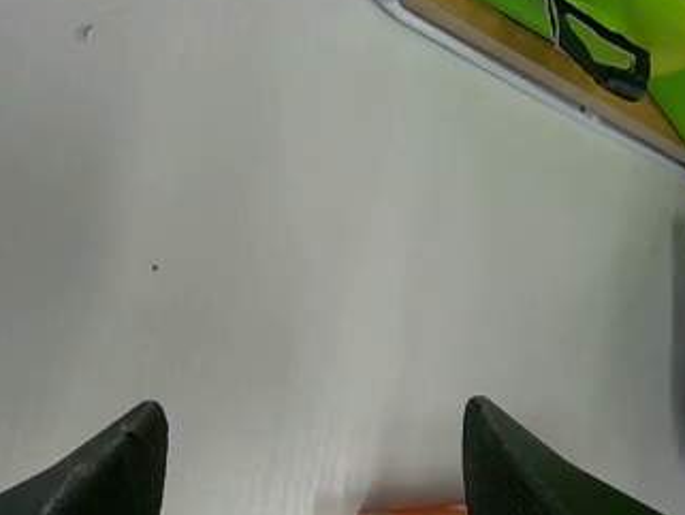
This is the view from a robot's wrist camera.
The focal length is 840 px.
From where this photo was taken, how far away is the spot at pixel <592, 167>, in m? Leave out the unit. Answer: 0.337
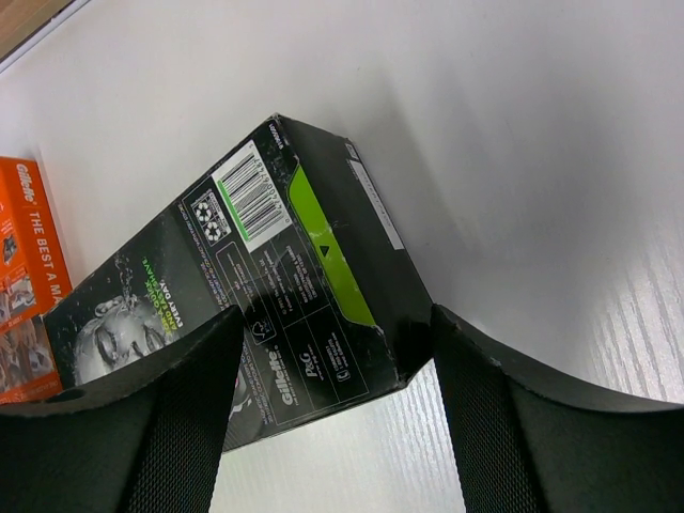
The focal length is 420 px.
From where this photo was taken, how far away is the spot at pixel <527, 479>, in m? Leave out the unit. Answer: 0.072
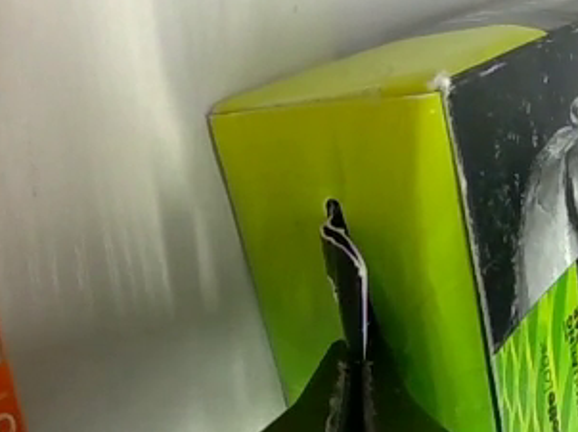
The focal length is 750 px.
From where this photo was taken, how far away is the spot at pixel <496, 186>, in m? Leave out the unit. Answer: 0.127
